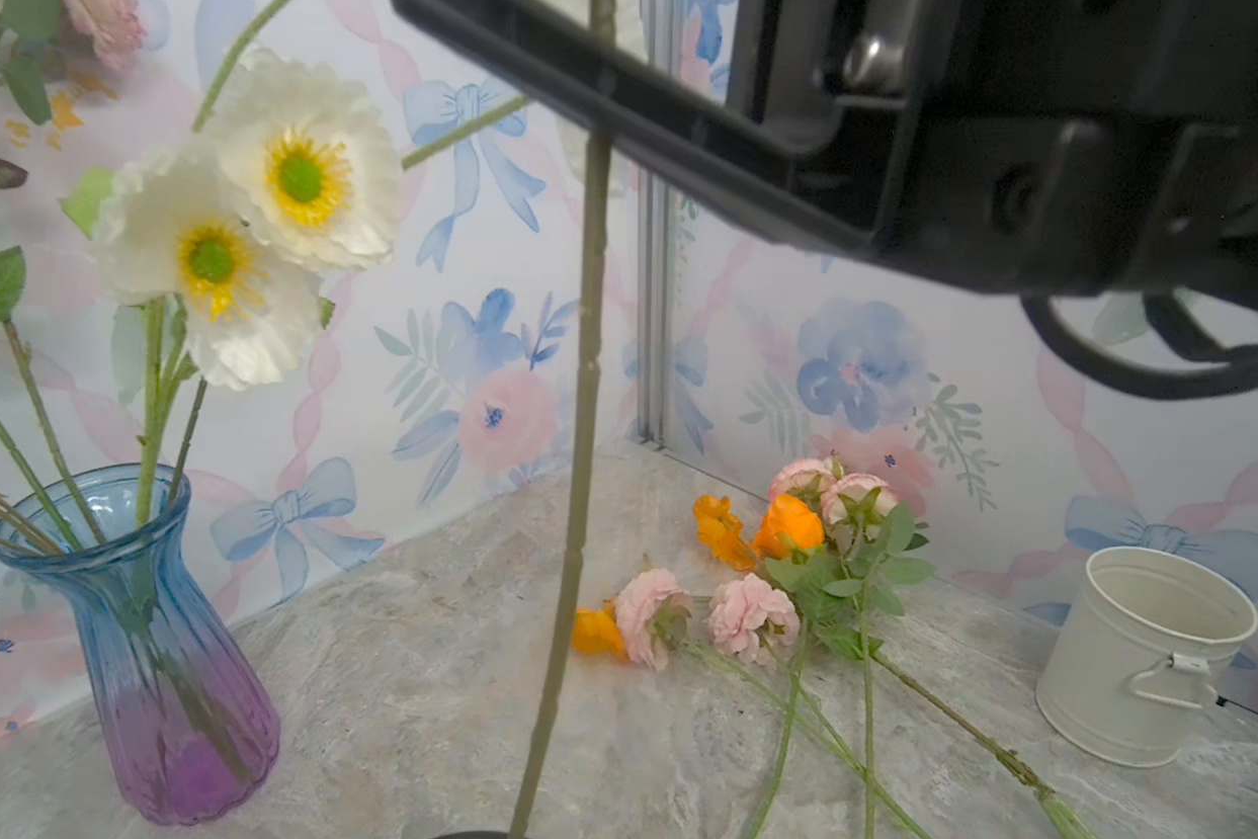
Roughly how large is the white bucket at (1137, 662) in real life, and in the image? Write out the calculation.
Real size ≈ 14.6 cm
Edges: (1105, 761), (1185, 560)
Size in the image = √((1185 − 1105)² + (761 − 560)²) = 216 px
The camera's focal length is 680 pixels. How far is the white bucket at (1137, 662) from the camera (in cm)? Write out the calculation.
Depth = focal length × real size ÷ size in the image = 680 × 14.6 ÷ 216 = 46.0 cm
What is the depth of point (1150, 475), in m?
0.570
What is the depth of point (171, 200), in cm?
17.3
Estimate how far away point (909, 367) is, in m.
0.695
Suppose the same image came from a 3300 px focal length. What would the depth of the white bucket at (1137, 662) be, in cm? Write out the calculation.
Depth = focal length × real size ÷ size in the image = 3300 × 14.6 ÷ 216 = 223.1 cm
